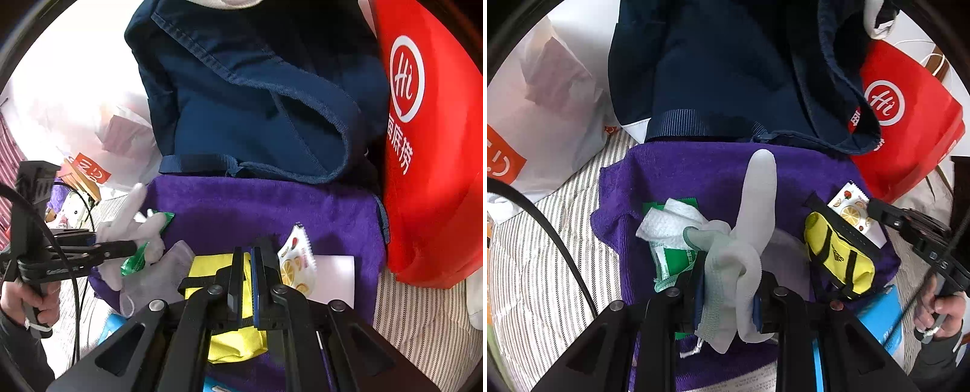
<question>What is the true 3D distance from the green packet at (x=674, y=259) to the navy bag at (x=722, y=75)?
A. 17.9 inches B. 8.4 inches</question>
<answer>B. 8.4 inches</answer>
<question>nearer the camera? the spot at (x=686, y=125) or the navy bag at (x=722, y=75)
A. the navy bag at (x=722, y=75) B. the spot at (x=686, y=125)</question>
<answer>B. the spot at (x=686, y=125)</answer>
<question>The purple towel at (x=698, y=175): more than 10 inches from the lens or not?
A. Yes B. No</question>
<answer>B. No</answer>
